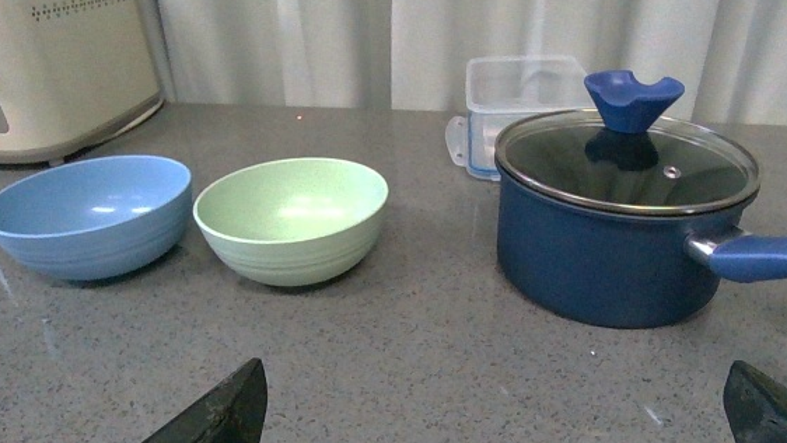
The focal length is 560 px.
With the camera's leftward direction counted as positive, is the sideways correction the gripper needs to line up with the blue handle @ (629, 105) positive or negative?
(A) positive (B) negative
B
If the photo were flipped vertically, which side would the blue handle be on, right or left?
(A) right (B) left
A
